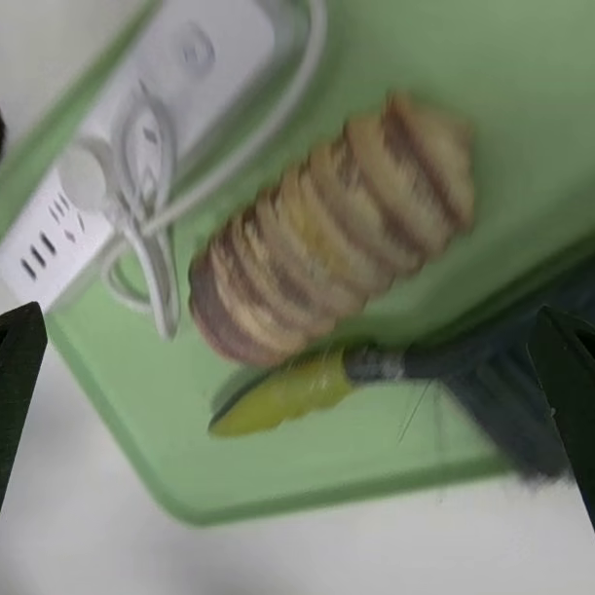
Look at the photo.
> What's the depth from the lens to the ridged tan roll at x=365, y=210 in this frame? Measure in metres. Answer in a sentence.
Measured from the camera, the ridged tan roll at x=365, y=210 is 0.237 metres away.
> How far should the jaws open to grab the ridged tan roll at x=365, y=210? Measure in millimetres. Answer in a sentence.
For the ridged tan roll at x=365, y=210, the width is 63 millimetres.
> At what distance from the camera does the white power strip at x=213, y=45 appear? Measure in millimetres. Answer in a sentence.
The range from the camera to the white power strip at x=213, y=45 is 251 millimetres.
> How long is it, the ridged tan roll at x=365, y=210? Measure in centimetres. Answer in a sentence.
At its longest, the ridged tan roll at x=365, y=210 measures roughly 14.8 centimetres.
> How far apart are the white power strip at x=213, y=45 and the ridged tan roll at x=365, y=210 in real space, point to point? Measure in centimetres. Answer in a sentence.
The distance from the white power strip at x=213, y=45 to the ridged tan roll at x=365, y=210 is 9.1 centimetres.
